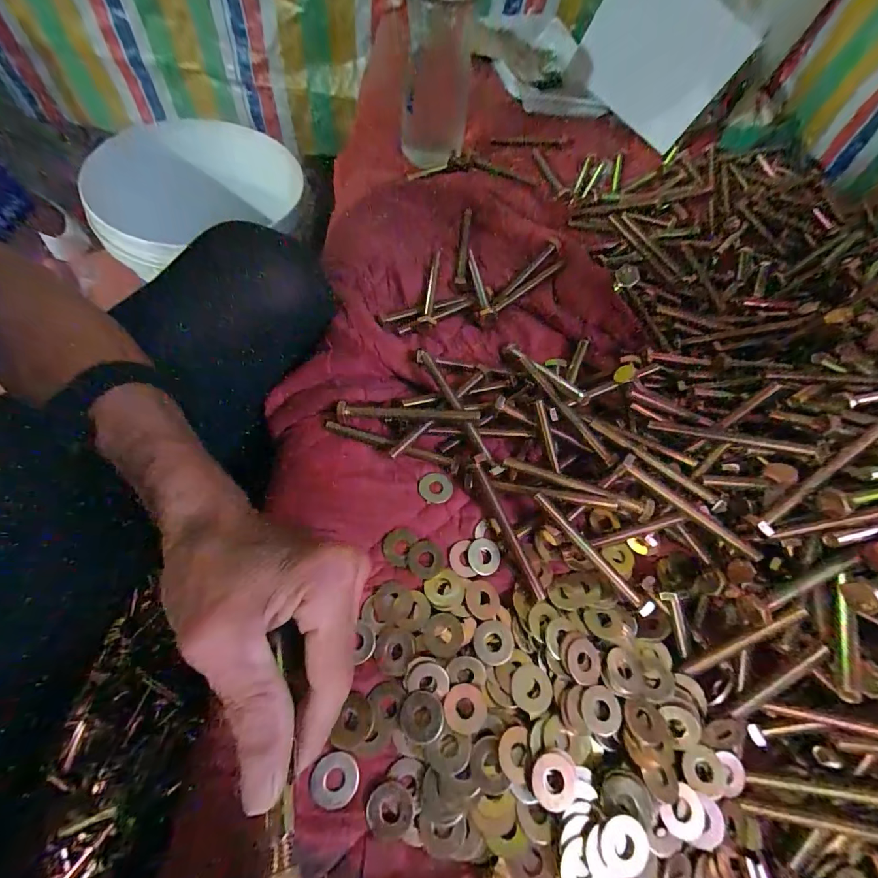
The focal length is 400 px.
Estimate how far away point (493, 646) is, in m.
0.244
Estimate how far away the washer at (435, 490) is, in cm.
29.2
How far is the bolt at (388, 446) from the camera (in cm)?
30.0
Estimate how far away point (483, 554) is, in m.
0.275
